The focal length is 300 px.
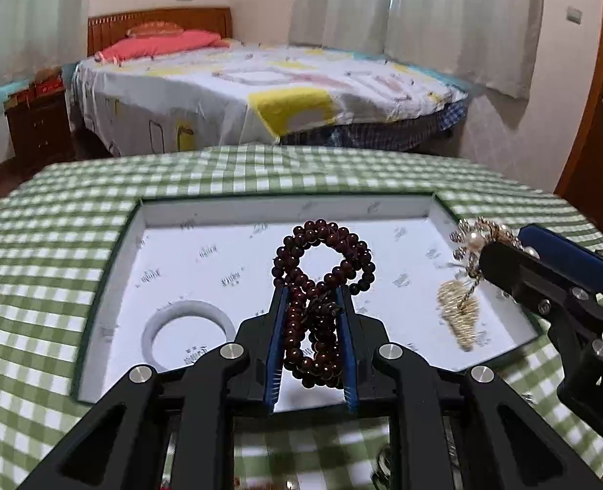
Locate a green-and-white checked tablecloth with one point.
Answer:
(45, 209)

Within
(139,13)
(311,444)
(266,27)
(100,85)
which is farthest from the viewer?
(266,27)

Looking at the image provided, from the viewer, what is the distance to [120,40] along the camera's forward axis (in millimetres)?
1564

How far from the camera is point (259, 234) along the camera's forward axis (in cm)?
29.5

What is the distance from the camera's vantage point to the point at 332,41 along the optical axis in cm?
163.6

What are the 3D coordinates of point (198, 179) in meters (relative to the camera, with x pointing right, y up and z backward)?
(-0.132, 0.082, -0.359)

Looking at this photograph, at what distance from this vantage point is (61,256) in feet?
0.79

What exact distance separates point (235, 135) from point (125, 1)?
2267 millimetres

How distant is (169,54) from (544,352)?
213.7 centimetres

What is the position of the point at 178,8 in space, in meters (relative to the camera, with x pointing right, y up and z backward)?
(-1.070, 1.950, -1.768)

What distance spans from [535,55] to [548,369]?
1.66 metres

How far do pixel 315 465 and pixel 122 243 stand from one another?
226 mm

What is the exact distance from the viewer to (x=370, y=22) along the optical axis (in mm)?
1402

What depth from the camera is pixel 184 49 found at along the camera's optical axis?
157.9 cm

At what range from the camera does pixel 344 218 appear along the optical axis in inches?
12.66

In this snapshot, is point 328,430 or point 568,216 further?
point 568,216

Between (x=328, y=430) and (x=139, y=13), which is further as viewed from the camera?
(x=139, y=13)

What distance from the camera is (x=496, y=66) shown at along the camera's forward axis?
1104 mm
